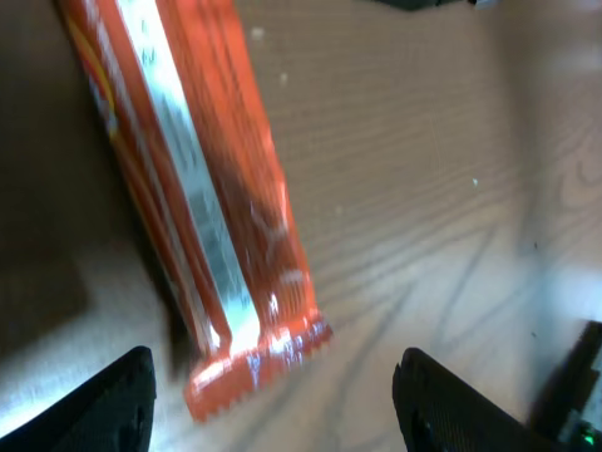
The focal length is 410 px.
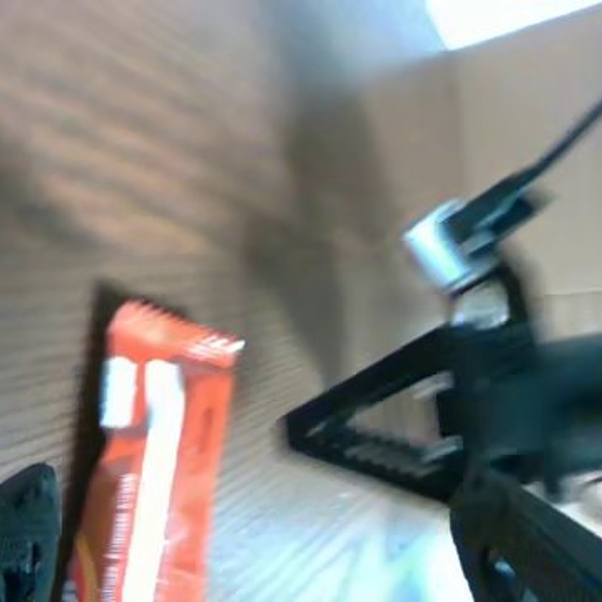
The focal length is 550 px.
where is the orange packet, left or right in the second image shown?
left
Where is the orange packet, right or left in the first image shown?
left
